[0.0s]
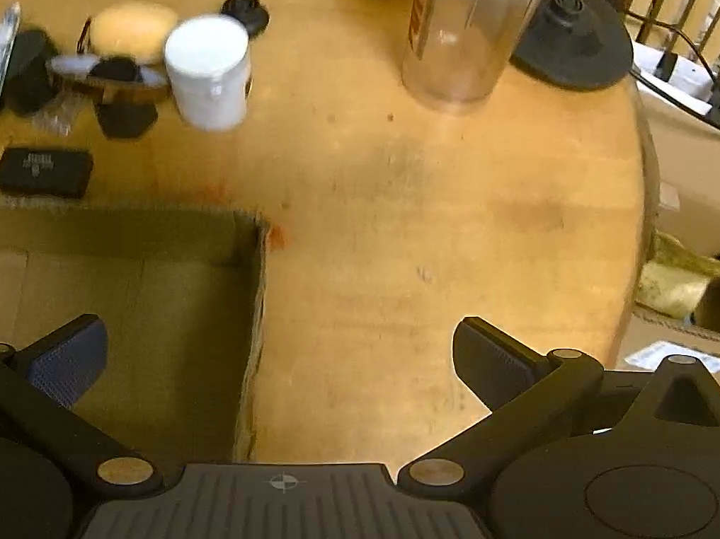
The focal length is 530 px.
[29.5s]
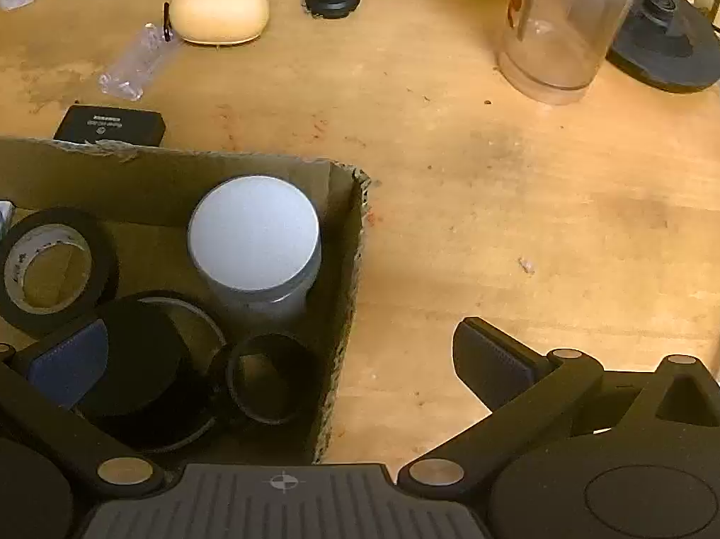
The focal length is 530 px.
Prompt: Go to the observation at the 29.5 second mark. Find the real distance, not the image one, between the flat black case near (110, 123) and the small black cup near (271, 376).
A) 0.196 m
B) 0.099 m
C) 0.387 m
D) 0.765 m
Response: A)

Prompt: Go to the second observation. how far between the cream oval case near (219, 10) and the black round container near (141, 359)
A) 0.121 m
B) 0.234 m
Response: B)

